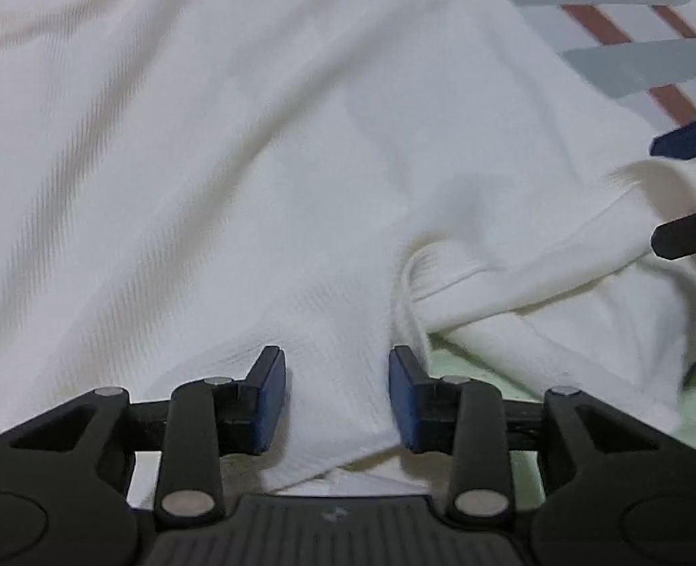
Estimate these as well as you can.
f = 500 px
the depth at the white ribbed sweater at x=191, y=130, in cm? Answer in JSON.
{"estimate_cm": 23.4}
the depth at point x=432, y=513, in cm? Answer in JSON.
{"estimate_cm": 6.4}
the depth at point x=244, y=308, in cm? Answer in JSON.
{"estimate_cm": 19.1}
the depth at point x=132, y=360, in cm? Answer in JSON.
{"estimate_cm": 17.6}
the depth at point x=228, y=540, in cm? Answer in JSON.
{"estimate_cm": 5.7}
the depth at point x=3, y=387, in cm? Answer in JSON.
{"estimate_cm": 17.0}
